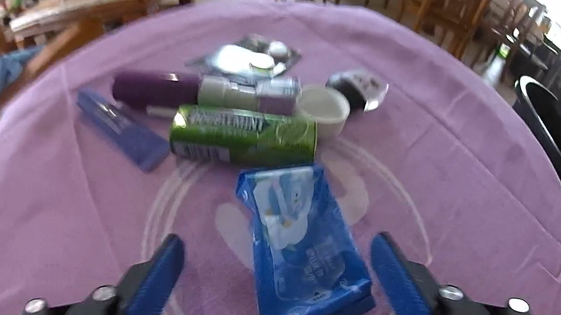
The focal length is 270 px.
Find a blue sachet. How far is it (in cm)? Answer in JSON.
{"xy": [312, 280], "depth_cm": 10.0}
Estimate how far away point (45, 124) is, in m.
0.18
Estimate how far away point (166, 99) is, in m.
0.18
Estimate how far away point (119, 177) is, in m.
0.15
